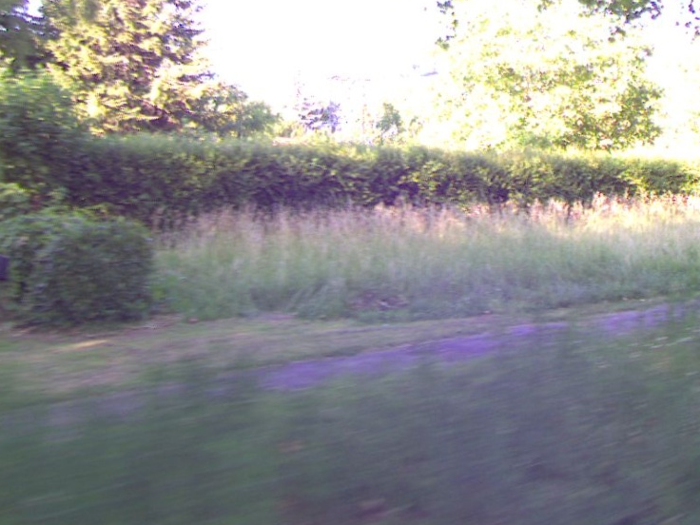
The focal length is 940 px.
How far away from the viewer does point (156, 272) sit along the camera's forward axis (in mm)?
16282

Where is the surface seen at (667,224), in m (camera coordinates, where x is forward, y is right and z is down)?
(23.35, 7.95, -0.90)

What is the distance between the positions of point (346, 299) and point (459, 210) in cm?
756

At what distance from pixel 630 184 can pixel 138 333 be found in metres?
21.4

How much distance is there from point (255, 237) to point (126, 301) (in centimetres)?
406

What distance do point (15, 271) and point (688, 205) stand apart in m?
19.4

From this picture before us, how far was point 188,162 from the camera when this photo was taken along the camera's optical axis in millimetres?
21710

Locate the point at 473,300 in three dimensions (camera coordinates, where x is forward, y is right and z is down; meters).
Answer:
(16.28, 2.13, 0.62)

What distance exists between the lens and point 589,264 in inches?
788

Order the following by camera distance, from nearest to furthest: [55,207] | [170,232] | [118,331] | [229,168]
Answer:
[118,331]
[170,232]
[55,207]
[229,168]

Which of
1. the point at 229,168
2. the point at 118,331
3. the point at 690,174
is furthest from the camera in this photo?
the point at 690,174

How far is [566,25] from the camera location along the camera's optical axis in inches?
1274

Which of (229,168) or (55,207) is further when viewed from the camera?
(229,168)

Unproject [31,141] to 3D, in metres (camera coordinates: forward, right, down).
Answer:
(19.79, -6.62, -2.45)

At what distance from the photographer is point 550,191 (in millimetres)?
28666

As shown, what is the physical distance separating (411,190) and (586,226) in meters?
5.41

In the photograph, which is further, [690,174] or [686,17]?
[690,174]

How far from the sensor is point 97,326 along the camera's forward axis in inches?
568

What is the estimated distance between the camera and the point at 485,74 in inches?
1581

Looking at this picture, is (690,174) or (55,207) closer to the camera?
(55,207)

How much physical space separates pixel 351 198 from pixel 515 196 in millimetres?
8629

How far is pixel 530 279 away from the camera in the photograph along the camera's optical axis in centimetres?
1845

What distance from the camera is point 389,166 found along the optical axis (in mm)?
24927
